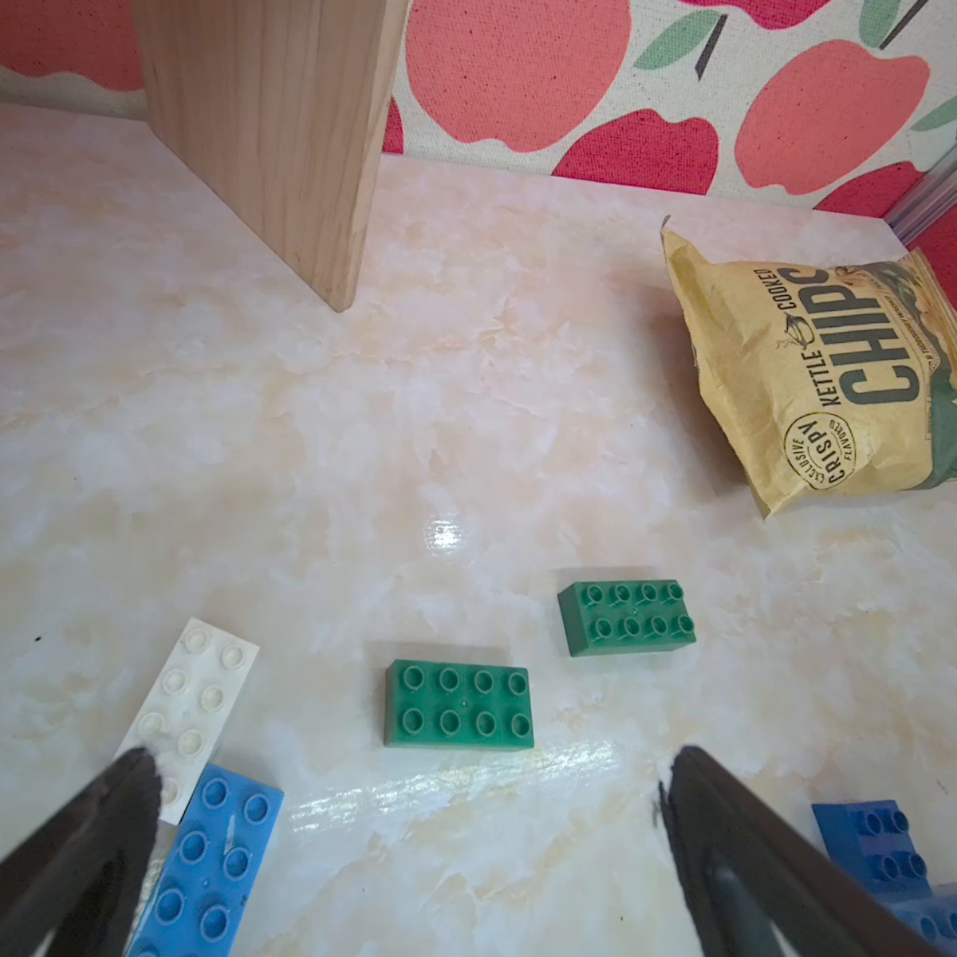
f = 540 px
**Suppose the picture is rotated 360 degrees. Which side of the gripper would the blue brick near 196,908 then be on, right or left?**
Left

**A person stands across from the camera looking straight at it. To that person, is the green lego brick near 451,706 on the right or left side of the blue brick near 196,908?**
Left

